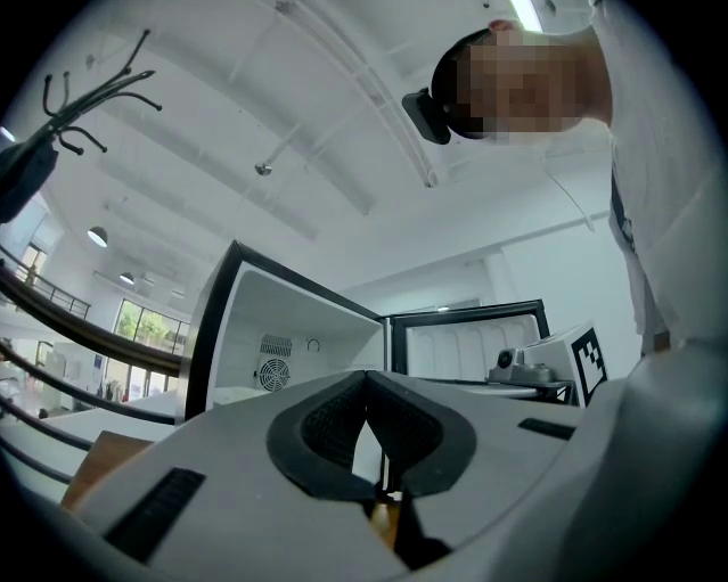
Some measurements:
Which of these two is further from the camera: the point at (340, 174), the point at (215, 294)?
The more distant is the point at (340, 174).

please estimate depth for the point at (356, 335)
That's 52.8 cm.

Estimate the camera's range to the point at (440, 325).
Estimated at 45.6 cm.

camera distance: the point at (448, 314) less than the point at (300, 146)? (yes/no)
Yes

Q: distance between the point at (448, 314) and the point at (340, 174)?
Looks like 347.5 cm.

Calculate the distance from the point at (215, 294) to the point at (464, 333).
Around 55.2 cm.

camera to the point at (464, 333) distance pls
43.3 cm.

